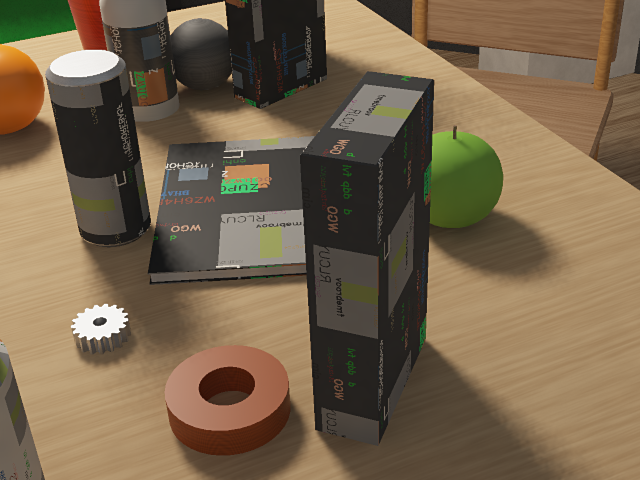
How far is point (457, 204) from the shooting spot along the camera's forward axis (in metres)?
0.65

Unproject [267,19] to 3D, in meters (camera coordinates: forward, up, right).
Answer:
(0.829, 0.193, -0.046)

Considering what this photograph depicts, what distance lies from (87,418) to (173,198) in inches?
8.85

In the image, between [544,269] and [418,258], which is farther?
[544,269]

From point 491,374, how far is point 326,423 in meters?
0.11

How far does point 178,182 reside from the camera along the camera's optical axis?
74.2cm

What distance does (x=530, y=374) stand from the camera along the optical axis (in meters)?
0.56

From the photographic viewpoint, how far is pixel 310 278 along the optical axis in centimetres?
46.8

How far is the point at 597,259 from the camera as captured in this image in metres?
0.65

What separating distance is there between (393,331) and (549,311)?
0.496 ft

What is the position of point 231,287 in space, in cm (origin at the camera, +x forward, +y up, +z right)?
(64.2, -3.2, -6.0)

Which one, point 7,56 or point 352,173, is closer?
point 352,173

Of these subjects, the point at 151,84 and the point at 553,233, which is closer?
the point at 553,233

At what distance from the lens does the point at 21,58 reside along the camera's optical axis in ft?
2.68

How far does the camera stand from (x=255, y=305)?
0.62 m

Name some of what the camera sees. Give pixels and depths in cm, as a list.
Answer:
- book [230, 212]: 70.2 cm
- gear [101, 329]: 59.0 cm

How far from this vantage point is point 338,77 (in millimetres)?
918

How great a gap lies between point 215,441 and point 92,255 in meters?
0.22
